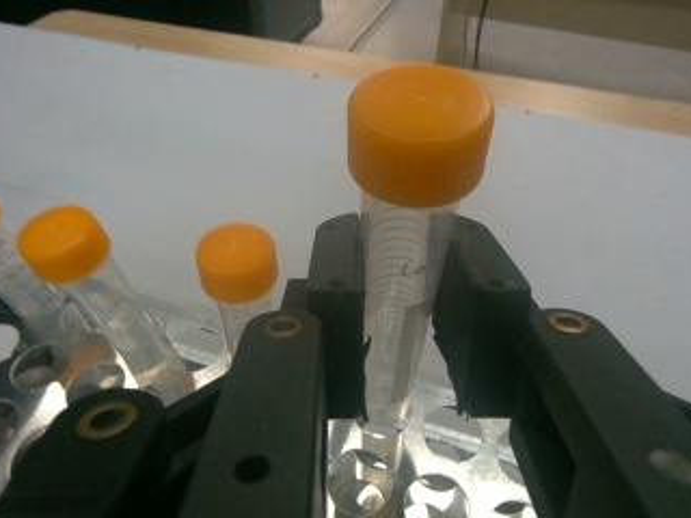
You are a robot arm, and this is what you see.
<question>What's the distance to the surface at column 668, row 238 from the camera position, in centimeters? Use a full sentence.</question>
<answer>The depth at the surface at column 668, row 238 is 30.4 cm.</answer>
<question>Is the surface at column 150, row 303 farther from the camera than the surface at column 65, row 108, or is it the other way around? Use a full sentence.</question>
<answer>Comparing how far the surface at column 150, row 303 and the surface at column 65, row 108 are from the camera, the farther is the surface at column 65, row 108.</answer>
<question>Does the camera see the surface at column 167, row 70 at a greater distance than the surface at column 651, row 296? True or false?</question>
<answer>True.</answer>
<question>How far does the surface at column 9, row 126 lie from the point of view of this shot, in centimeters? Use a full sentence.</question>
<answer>Measured from the camera, the surface at column 9, row 126 is 39.9 cm away.</answer>
